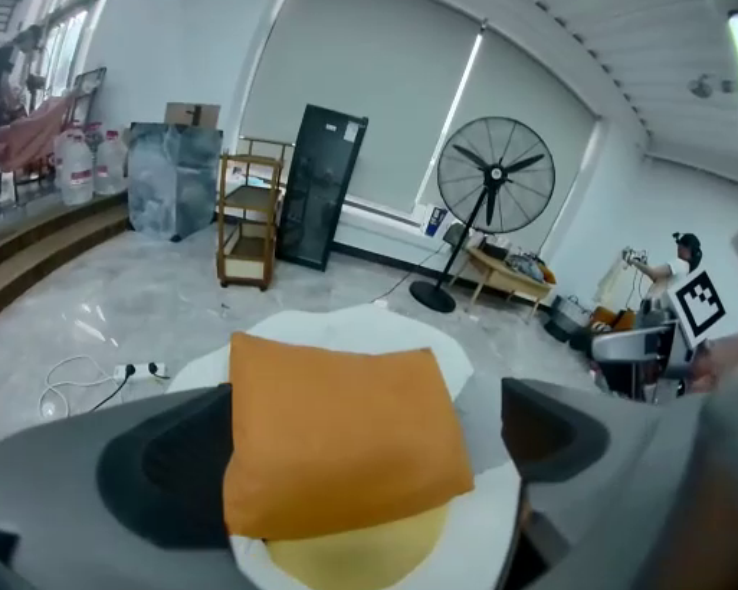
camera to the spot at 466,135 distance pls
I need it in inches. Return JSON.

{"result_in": 43.9}

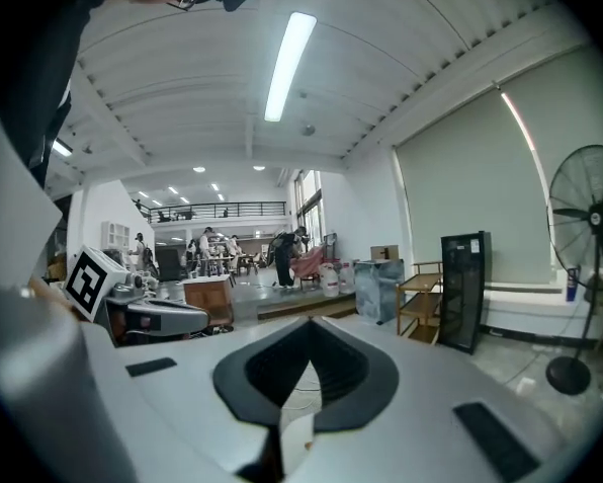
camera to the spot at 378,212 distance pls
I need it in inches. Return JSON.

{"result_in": 88.1}

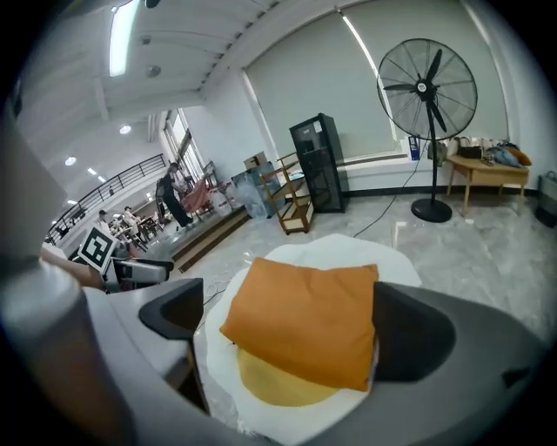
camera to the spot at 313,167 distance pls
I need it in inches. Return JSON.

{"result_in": 51.5}

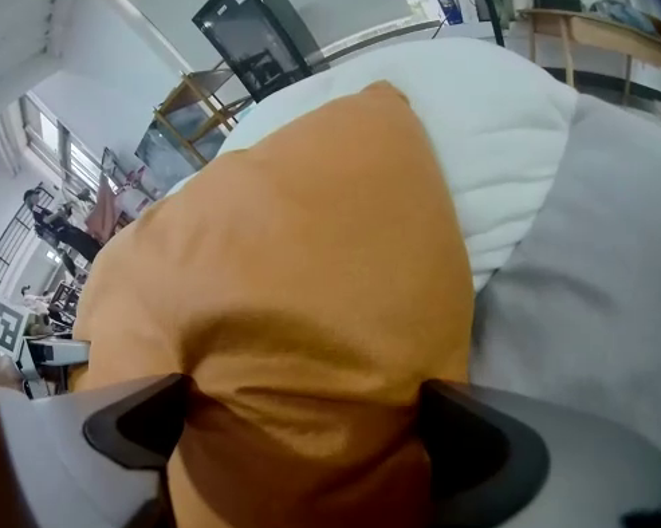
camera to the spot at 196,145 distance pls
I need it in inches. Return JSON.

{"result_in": 51.4}

